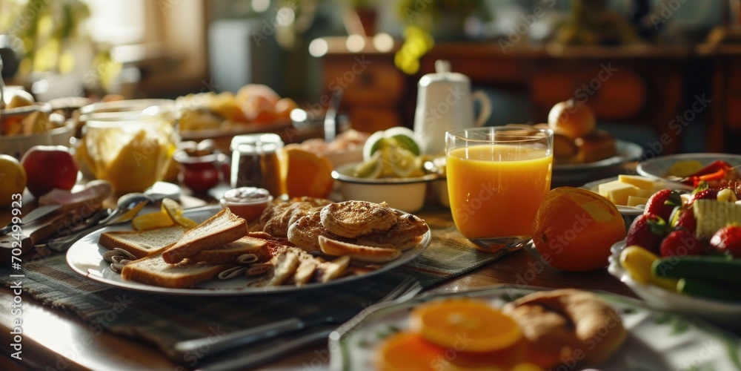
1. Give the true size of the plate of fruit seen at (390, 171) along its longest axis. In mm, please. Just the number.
109
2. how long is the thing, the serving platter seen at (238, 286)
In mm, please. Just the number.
266
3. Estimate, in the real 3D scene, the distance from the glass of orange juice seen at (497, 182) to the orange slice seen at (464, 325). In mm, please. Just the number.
294
